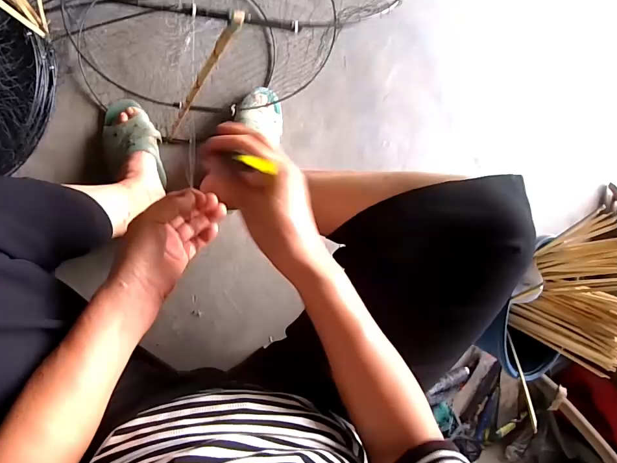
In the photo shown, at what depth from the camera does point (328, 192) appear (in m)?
0.486

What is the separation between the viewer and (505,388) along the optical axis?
98.8 cm

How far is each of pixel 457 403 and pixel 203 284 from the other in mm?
693

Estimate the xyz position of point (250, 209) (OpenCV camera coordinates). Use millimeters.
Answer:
(-48, -19, 331)

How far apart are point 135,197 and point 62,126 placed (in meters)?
0.202

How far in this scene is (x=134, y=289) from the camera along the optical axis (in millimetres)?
318

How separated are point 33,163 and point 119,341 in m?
0.410

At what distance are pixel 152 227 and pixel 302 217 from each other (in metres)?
0.135

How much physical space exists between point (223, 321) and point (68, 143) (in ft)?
1.315

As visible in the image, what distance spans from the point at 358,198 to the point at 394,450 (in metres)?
0.281

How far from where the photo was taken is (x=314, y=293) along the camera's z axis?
331mm

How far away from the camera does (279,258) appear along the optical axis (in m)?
0.333

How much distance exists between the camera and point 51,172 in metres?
0.543

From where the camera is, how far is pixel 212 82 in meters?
0.626

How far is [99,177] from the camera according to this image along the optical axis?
1.747 feet

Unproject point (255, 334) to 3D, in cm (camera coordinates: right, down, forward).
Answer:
(-9.2, 18.3, 69.5)

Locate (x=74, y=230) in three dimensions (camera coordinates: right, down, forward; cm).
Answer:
(-25.9, -0.8, 39.5)

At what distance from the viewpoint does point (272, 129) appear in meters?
0.650

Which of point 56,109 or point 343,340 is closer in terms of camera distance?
point 343,340
